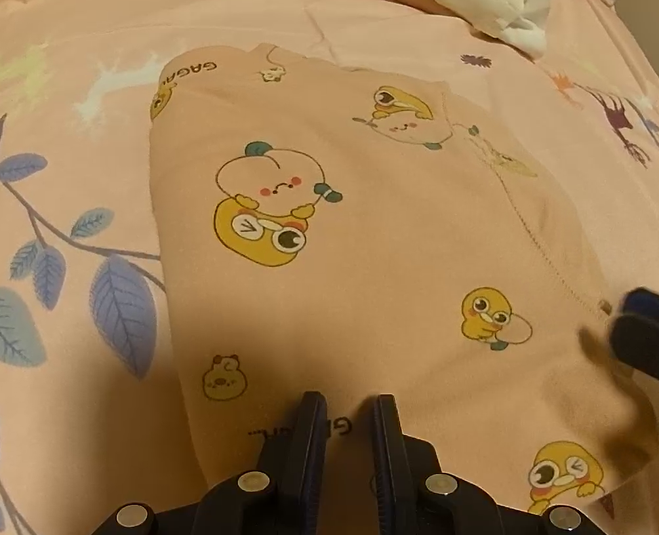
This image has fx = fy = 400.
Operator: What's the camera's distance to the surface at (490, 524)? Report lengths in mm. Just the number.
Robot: 58
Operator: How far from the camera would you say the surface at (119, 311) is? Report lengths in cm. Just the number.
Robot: 13.3
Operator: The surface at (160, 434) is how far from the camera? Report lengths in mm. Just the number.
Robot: 116
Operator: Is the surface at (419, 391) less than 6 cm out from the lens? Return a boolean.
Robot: false
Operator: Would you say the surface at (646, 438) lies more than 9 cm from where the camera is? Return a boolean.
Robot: true
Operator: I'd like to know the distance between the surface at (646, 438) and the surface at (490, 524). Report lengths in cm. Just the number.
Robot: 12.3
